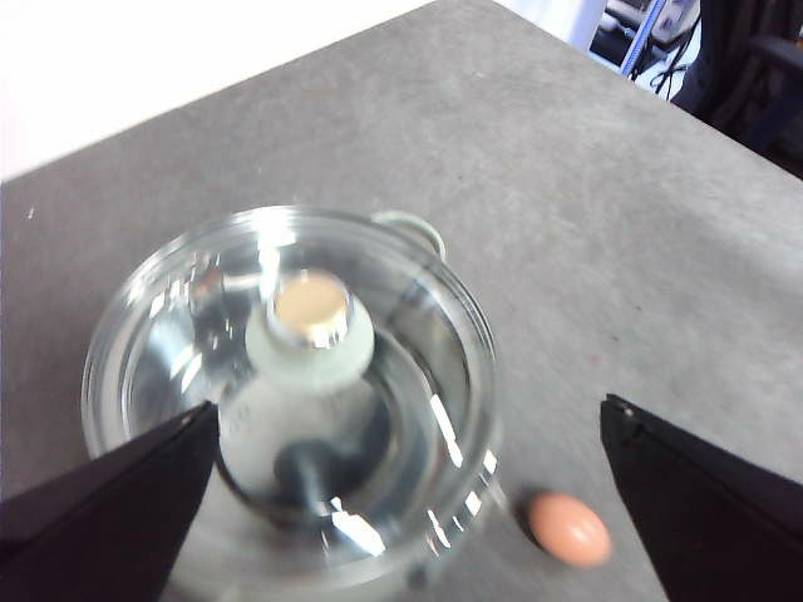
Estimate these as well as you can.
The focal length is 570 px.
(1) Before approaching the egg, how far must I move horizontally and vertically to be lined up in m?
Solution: 0.111m right / 0.224m down
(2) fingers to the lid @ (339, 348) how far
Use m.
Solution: 0.183m
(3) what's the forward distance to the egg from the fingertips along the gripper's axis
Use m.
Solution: 0.214m
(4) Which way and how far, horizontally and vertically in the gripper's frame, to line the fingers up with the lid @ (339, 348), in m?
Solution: 0.039m left / 0.061m down
